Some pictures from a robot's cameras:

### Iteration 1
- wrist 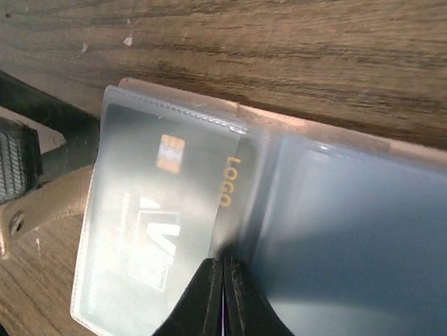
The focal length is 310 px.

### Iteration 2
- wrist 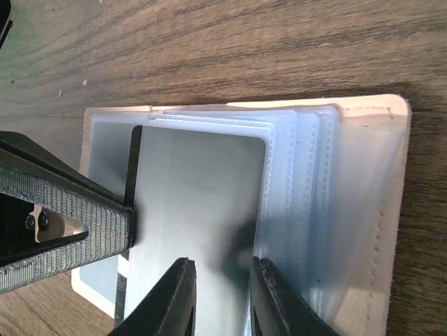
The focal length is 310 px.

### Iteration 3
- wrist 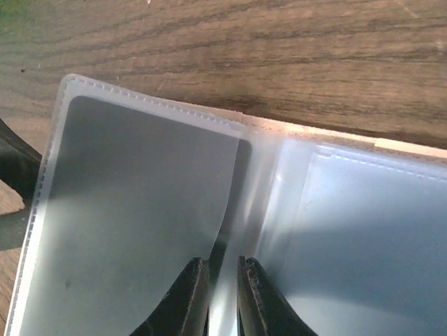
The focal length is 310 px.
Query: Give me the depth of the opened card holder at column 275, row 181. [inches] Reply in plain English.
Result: Seen from the camera, the opened card holder at column 275, row 181 lies at a depth of 3.9 in.
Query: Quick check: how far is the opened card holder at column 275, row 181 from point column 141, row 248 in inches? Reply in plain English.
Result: Between the opened card holder at column 275, row 181 and point column 141, row 248, the distance is 2.1 in.
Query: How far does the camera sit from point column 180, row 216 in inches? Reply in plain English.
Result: The camera is separated from point column 180, row 216 by 4.3 in.
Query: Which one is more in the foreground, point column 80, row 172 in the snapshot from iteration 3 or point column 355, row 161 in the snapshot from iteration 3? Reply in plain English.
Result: Weighing point column 80, row 172 in the snapshot from iteration 3 against point column 355, row 161 in the snapshot from iteration 3 for camera distance, the nearer is point column 355, row 161 in the snapshot from iteration 3.
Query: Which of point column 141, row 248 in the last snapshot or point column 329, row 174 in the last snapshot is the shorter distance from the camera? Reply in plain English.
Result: Looking at point column 141, row 248 in the last snapshot and point column 329, row 174 in the last snapshot, the camera sits closer to point column 329, row 174 in the last snapshot.
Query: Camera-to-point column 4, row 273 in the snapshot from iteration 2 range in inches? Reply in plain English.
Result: From where the picture was taken, point column 4, row 273 in the snapshot from iteration 2 is about 4.2 in away.
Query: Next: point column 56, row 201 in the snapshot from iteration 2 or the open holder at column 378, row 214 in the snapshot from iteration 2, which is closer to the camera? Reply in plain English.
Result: Of point column 56, row 201 in the snapshot from iteration 2 and the open holder at column 378, row 214 in the snapshot from iteration 2, the shallower in depth is the open holder at column 378, row 214 in the snapshot from iteration 2.
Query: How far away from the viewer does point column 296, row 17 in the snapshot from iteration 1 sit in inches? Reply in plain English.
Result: Along the camera's viewing axis, point column 296, row 17 in the snapshot from iteration 1 is 3.4 in out.
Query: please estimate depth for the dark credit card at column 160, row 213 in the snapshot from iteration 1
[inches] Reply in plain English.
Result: In camera coordinates, the dark credit card at column 160, row 213 in the snapshot from iteration 1 has a depth of 4.4 in.
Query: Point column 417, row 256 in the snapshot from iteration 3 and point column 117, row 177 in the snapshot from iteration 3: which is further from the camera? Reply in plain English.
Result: From the camera's viewpoint, the farther of point column 417, row 256 in the snapshot from iteration 3 and point column 117, row 177 in the snapshot from iteration 3 is point column 117, row 177 in the snapshot from iteration 3.
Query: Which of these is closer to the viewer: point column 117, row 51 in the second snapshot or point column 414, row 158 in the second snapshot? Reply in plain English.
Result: For point column 117, row 51 in the second snapshot versus point column 414, row 158 in the second snapshot, closer to the camera is point column 414, row 158 in the second snapshot.
